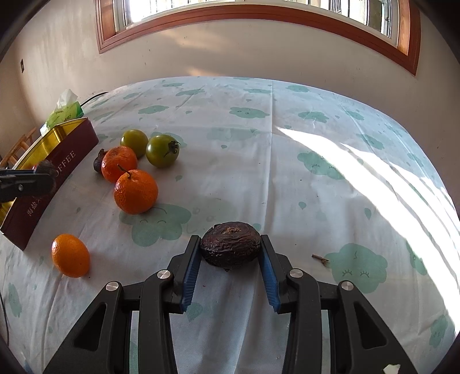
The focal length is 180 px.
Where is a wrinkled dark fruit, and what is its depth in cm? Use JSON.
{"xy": [230, 244], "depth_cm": 10.1}
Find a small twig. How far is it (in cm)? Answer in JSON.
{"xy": [323, 260], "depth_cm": 11.5}
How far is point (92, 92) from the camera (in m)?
0.75
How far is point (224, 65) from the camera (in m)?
0.57
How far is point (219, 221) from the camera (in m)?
0.14
